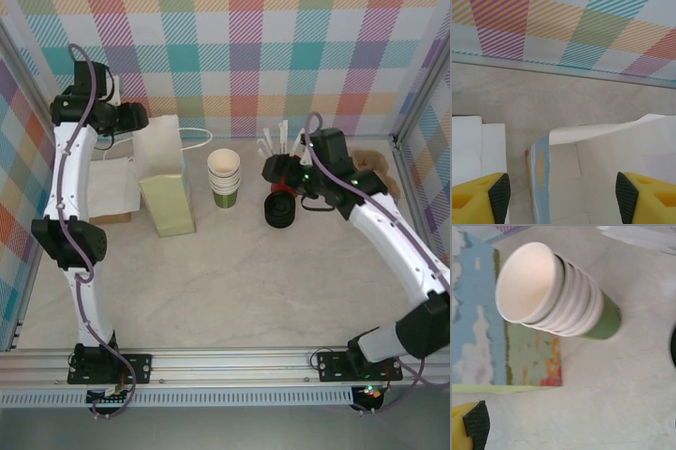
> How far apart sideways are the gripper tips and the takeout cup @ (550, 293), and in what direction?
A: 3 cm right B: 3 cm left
B
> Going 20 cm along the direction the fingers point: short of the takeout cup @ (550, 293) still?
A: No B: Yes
A
